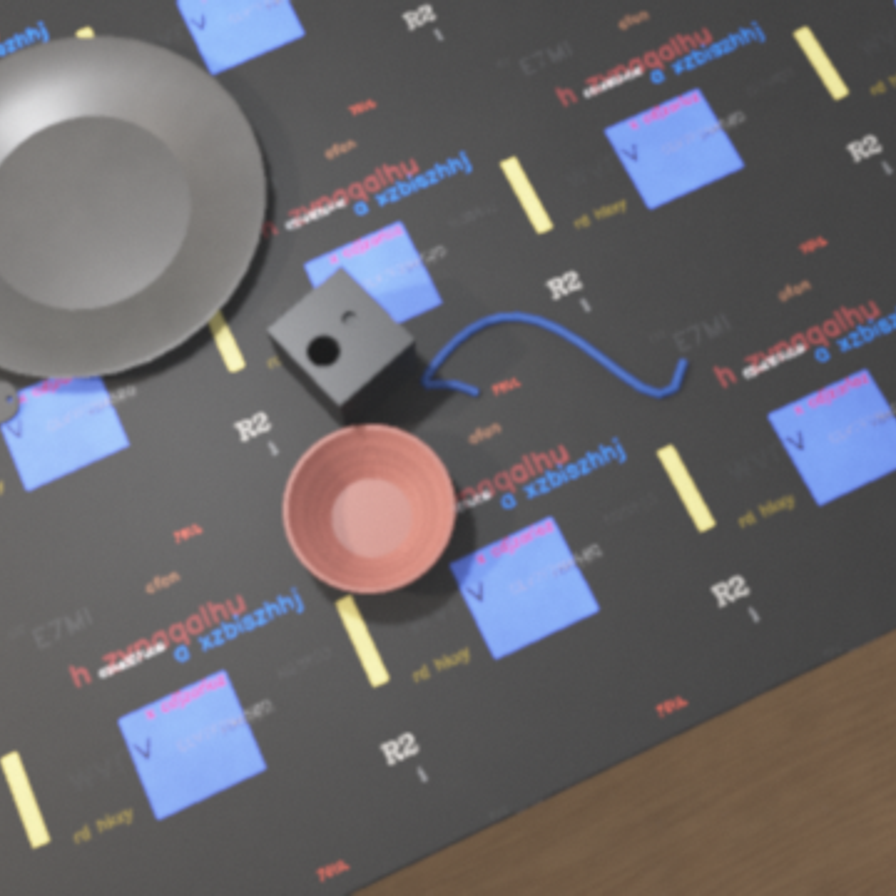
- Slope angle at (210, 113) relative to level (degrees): 16
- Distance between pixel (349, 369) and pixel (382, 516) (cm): 9.3
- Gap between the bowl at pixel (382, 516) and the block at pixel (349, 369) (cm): 0.6
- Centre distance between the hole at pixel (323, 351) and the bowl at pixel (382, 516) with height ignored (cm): 8.9
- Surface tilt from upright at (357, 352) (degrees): 90
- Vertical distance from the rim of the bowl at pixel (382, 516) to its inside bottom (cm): 2.8
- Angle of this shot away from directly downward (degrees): 15
